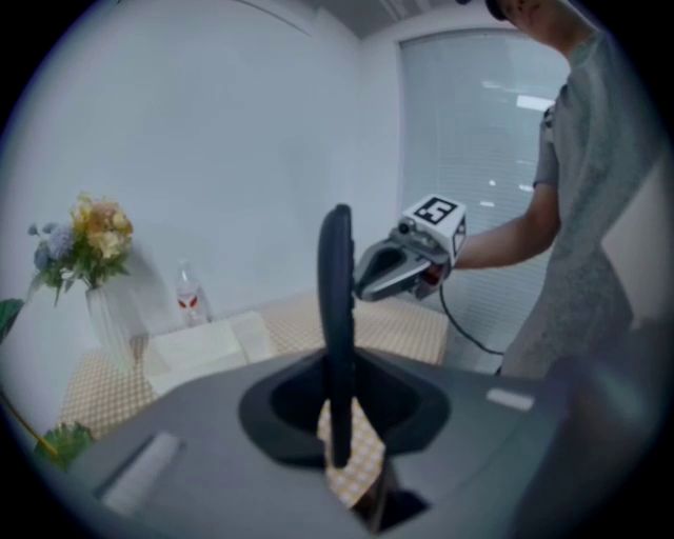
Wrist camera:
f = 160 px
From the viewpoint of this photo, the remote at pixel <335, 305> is 8cm away.
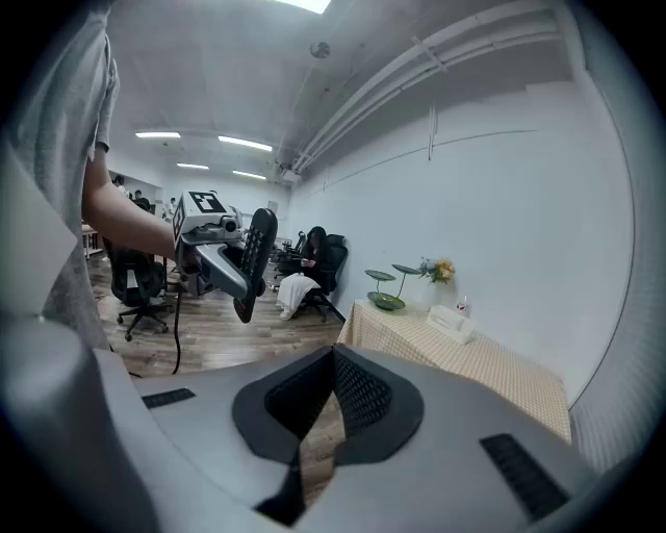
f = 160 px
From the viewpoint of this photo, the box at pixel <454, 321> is 66cm away.
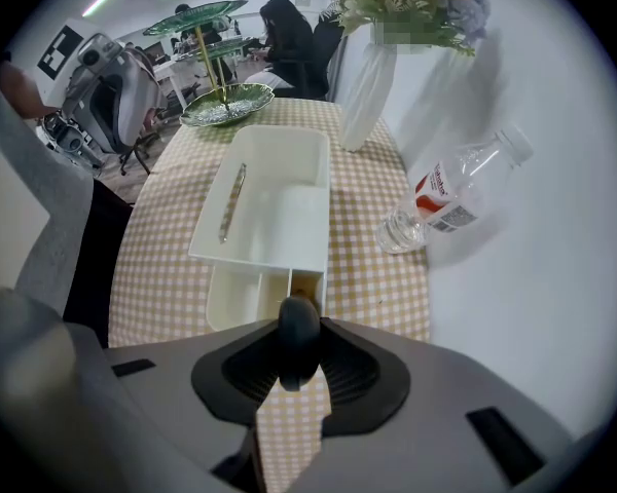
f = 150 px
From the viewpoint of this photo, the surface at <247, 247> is 22cm away.
